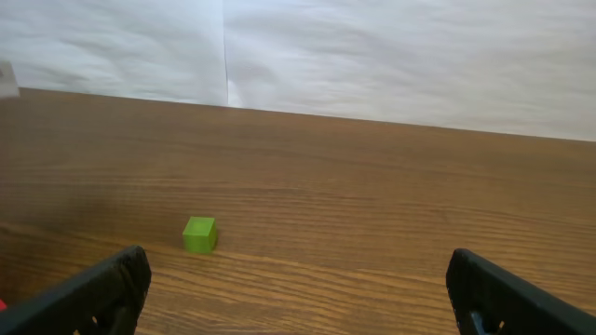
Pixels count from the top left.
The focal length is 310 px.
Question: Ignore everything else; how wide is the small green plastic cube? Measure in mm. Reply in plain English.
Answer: Best guess: 32 millimetres.

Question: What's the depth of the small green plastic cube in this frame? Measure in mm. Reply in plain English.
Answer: 306 millimetres.

